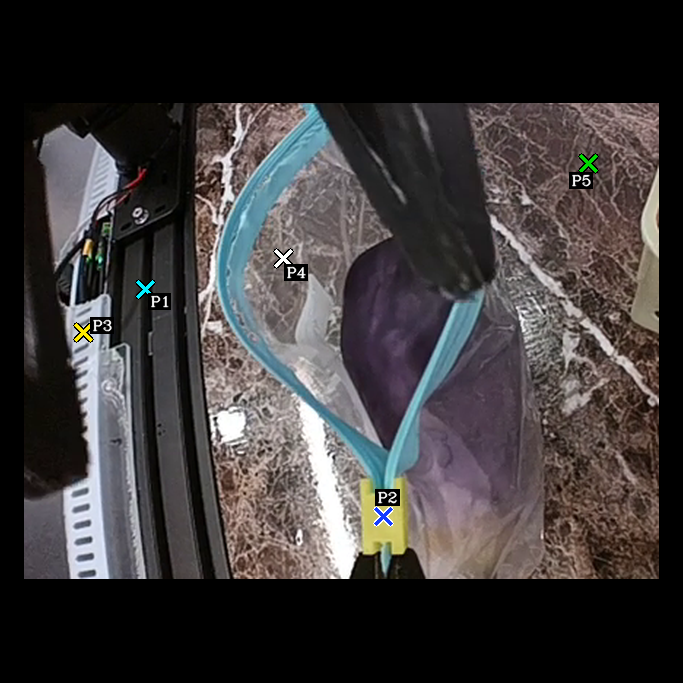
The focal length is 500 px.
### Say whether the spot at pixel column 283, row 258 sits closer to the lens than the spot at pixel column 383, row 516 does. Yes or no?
no

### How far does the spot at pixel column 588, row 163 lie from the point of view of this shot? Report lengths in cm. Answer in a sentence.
The range from the camera to the spot at pixel column 588, row 163 is 26.9 centimetres.

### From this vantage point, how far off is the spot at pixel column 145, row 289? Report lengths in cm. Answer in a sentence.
From the lens, the spot at pixel column 145, row 289 is about 35.0 centimetres away.

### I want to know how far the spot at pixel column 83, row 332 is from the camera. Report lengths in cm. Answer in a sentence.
The spot at pixel column 83, row 332 has a depth from the camera of 35.3 centimetres.

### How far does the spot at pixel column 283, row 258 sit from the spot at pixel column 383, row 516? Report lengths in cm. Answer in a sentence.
The real-world distance between the spot at pixel column 383, row 516 and the spot at pixel column 283, row 258 is approximately 24.5 centimetres.

